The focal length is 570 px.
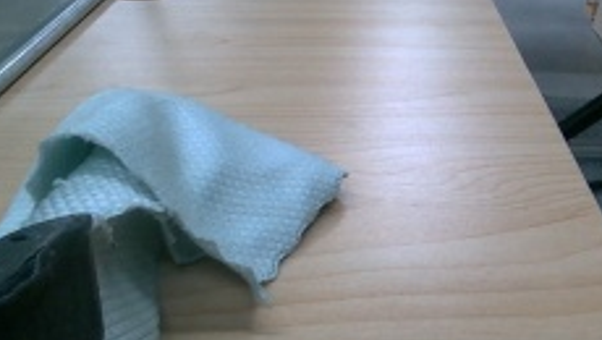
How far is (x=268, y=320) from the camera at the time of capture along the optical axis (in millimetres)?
165

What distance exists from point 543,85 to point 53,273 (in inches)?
73.01

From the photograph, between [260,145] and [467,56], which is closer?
[260,145]

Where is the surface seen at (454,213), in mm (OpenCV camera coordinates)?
(56, 16, 203)

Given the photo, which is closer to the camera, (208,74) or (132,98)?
(132,98)

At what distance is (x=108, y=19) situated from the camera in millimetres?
385

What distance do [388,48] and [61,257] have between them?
0.276 m

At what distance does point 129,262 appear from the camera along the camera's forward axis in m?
0.156

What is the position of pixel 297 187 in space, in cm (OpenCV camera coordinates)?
(-0.1, 0.6, 19.8)

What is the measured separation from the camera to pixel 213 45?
1.121ft

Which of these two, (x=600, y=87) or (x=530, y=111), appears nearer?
(x=530, y=111)

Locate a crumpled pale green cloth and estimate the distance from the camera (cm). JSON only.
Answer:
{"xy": [168, 202], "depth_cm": 15.6}

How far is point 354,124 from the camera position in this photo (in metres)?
0.258

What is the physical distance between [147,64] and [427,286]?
8.40 inches

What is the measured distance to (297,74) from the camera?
304 millimetres

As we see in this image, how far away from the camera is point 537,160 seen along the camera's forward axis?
0.230 m

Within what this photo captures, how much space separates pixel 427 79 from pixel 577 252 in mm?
135

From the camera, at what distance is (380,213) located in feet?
0.670
